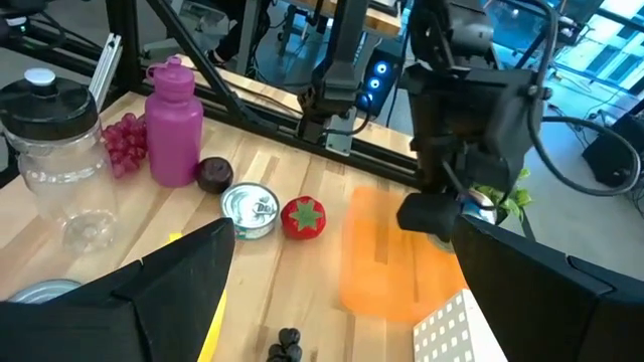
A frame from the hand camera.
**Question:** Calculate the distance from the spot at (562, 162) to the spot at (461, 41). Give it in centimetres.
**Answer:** 331.2cm

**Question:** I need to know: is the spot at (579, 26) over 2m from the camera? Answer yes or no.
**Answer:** Yes

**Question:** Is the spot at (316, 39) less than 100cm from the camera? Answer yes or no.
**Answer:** No

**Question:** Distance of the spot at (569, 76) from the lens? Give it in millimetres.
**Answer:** 4437mm

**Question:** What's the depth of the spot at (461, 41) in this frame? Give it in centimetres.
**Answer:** 31.3cm

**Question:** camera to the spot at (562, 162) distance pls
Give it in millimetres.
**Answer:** 2916mm

